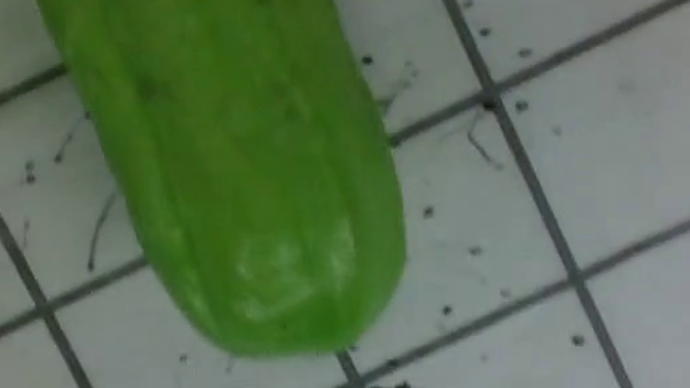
What is the depth value of point <272, 216>? No need to be exact.
180 millimetres

Camera-wise, point <14, 141> or point <253, 308>, which is closer?
Point <253, 308>

What is the distance between the camera and point <623, 380>? No need to be exact.
237 millimetres

depth from camera for point <365, 210>
No need to be exact.
189 millimetres

Looking at this photo, what's the depth of point <11, 118>? No need to be exact.
221 millimetres

Measure point <11, 118> to point <253, 308>, straight line. No need to be exact.
67 millimetres

